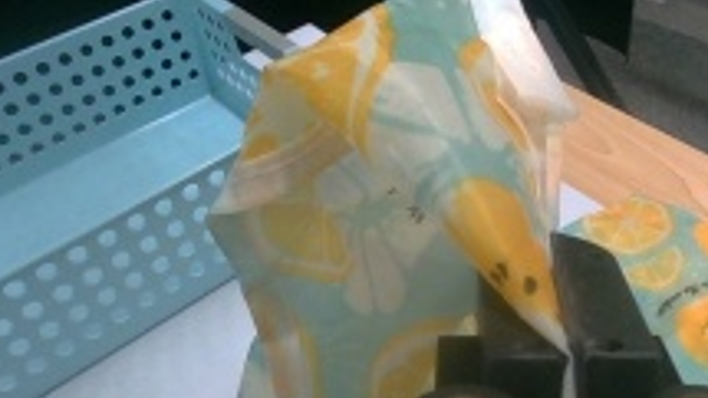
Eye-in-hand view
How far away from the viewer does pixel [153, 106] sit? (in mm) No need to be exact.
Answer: That's 563mm.
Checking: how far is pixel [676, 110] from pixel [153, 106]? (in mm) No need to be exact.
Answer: About 1201mm, straight-line.
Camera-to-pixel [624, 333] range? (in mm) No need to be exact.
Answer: 78mm or so.
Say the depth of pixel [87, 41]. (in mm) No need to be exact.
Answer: 519mm.
